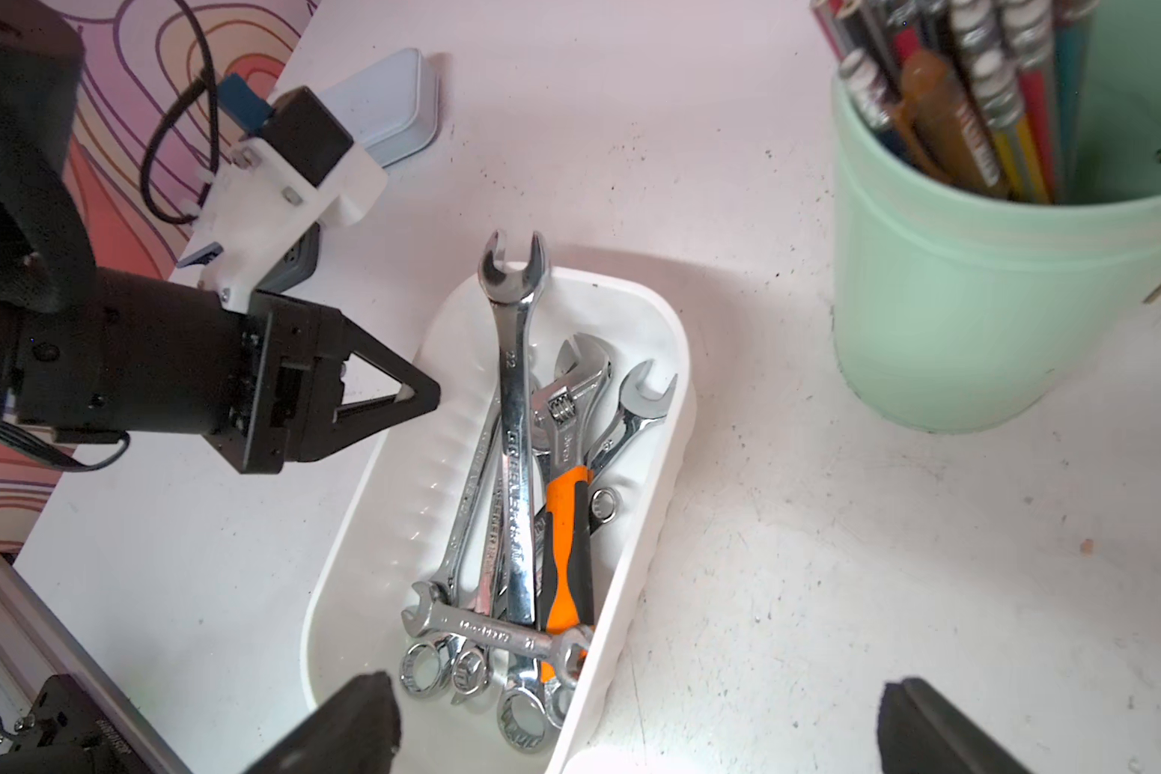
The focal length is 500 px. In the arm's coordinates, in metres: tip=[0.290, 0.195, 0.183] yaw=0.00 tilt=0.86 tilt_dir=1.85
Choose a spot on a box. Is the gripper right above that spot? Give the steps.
Box: pixel (408, 508)
Going straight down, the gripper lands at: (759, 655)
Gap right in the picture ≈ -0.202 m
Gap up in the picture ≈ 0.073 m
Picture right, in the arm's axes = (cos(yaw), sin(yaw)) = (cos(0.00), sin(0.00)) = (1.000, 0.000)
Picture up, in the arm's axes = (-sin(yaw), cos(yaw)) = (0.000, 1.000)
Move = gap right × picture right + gap up × picture up = -0.202 × (1.000, 0.000) + 0.073 × (0.000, 1.000) = (-0.202, 0.073) m
Goal = tip + move = (0.290, 0.195) + (-0.202, 0.073) = (0.088, 0.268) m
Distance to move = √((-0.202)² + 0.073²) = 0.215 m
Lined up (within 0.02 m)? 0.215 ≥ 0.02, so no
